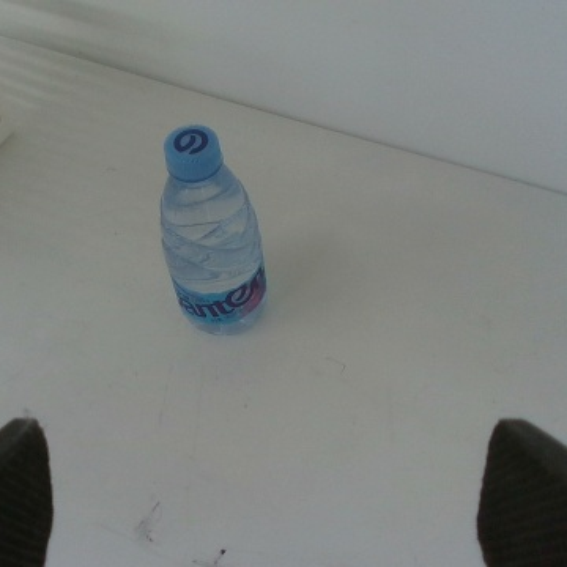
Prompt: To describe the blue cap at (x=192, y=155) compared to the bottle at (x=207, y=213) in real life, which word is accurate, smaller or bigger?
Response: smaller

Prompt: If someone subtracted the length of the blue cap at (x=192, y=155) from the length of the bottle at (x=207, y=213) and got a negative number, did they make an error?
Response: yes

